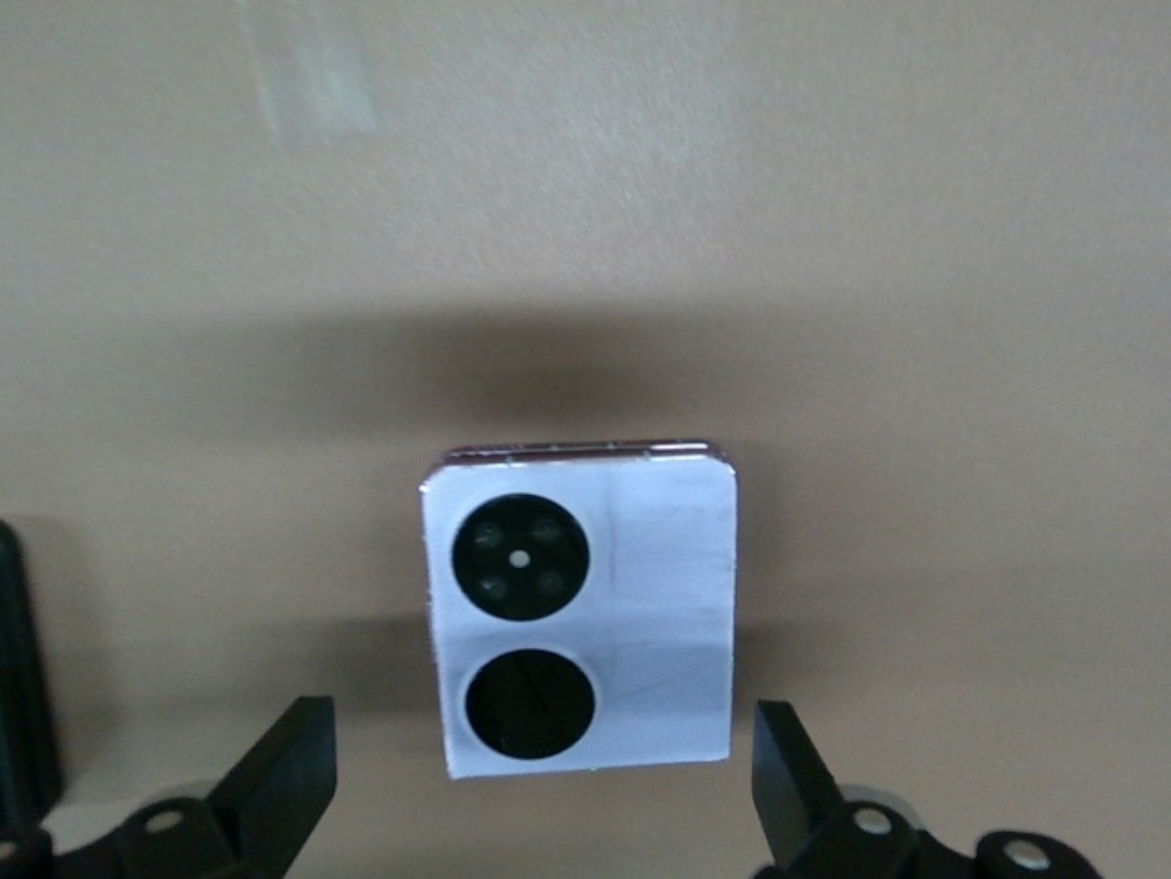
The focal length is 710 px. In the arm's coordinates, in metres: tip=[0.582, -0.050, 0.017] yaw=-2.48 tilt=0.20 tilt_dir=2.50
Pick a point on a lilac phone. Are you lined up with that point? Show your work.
Lilac phone: at (584, 605)
Spot straight below the gripper: (546, 690)
Gap right in the picture: about 0.009 m
Gap up in the picture: about 0.022 m
Picture right, in the arm's axes = (cos(yaw), sin(yaw)) = (cos(-2.48), sin(-2.48)) = (-0.789, -0.614)
Picture up, in the arm's axes = (-sin(yaw), cos(yaw)) = (0.614, -0.789)
Move = gap right * picture right + gap up * picture up = 0.009 * (-0.789, -0.614) + 0.022 * (0.614, -0.789) = (0.006, -0.023) m
Target = tip + move = (0.582, -0.050) + (0.006, -0.023) = (0.588, -0.073) m
Distance to move = sqrt(0.006^2 + (-0.023)^2) = 0.024 m
Lined up (within 0.02 m)? 0.024 >= 0.02, so no
